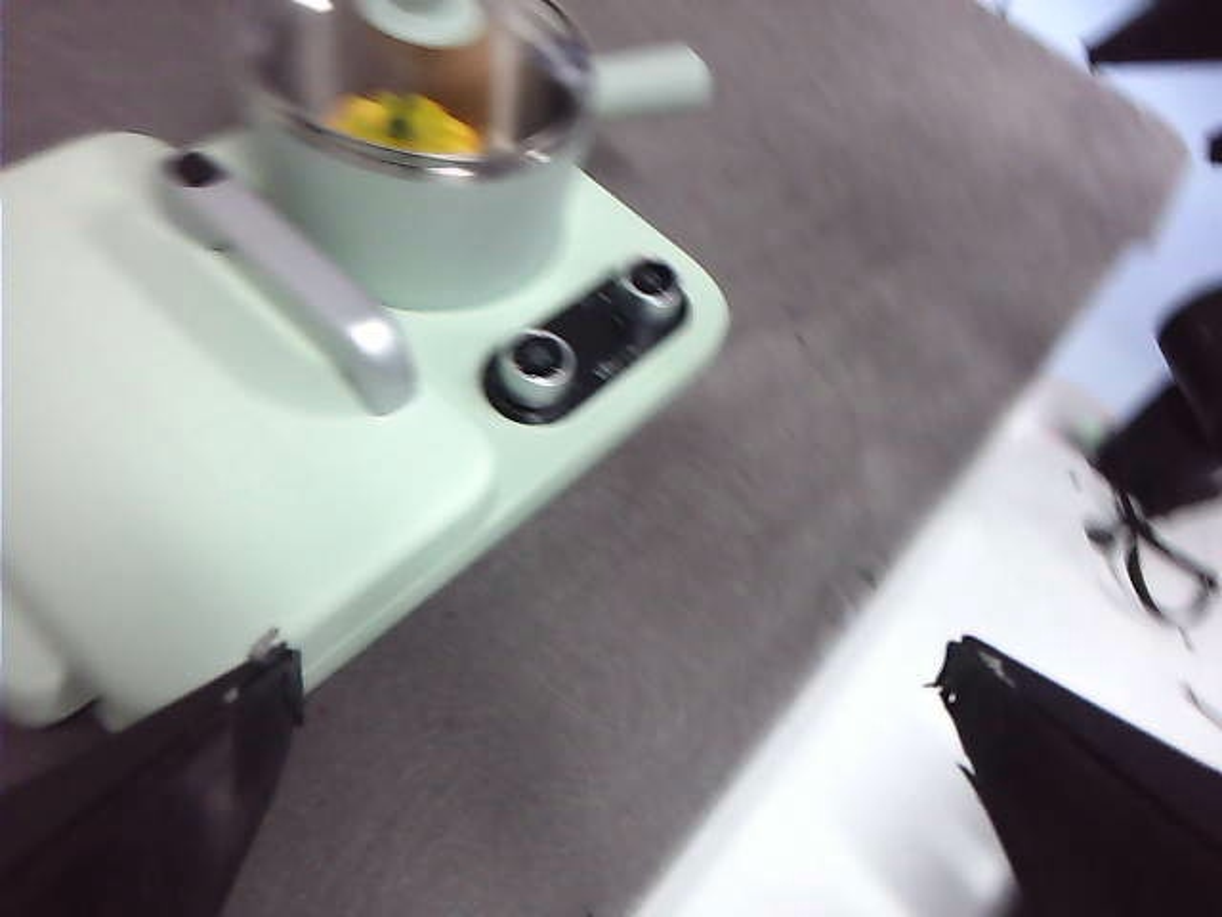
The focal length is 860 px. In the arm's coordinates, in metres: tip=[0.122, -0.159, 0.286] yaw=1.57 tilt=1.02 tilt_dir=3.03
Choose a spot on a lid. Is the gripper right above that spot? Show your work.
Lid: pixel (426, 85)
Spot straight below the gripper: below the image
Offset right in the image ≈ -0.072 m
Offset up in the image ≈ 0.320 m
Image right, in the arm's axes = (cos(yaw), sin(yaw)) = (cos(1.57), sin(1.57)) = (0.001, 1.000)
Image up, in the arm's axes = (-sin(yaw), cos(yaw)) = (-1.000, 0.001)
Move = offset right × image right + offset up × image up = -0.072 × (0.001, 1.000) + 0.320 × (-1.000, 0.001) = (-0.320, -0.072) m
Goal = tip + move = (0.122, -0.159) + (-0.320, -0.072) = (-0.198, -0.231) m
Distance to move = √((-0.320)² + (-0.072)²) = 0.328 m
Lined up (within 0.02 m)? 0.328 ≥ 0.02, so no
